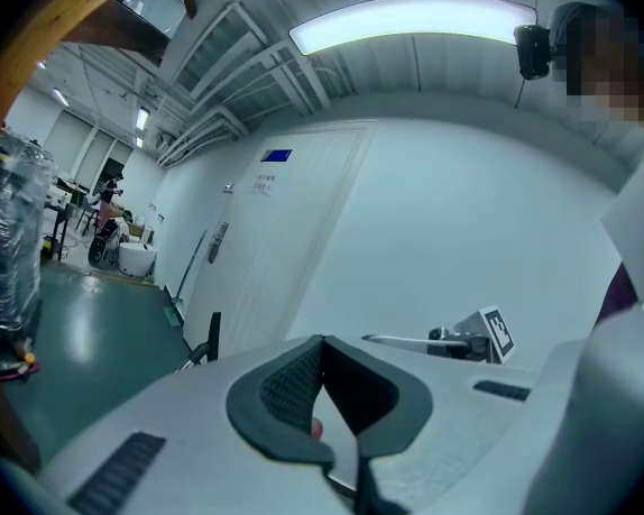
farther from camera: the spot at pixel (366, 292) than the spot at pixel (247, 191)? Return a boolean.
false

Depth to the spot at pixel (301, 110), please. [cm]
126.5 cm

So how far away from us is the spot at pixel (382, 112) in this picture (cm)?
95.9 cm

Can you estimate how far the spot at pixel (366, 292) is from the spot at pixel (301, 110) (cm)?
164.8 cm

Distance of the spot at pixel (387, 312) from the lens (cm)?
68.1 cm

